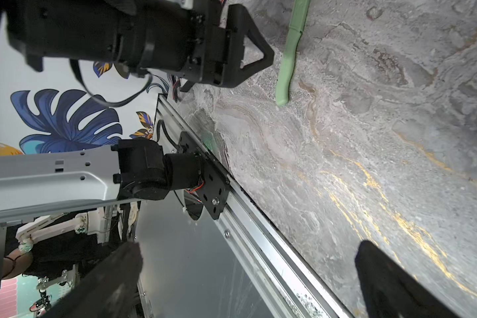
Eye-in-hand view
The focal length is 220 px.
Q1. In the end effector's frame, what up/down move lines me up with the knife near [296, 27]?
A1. Up: 7.0 centimeters.

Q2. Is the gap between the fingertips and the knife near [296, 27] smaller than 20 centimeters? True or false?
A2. False.

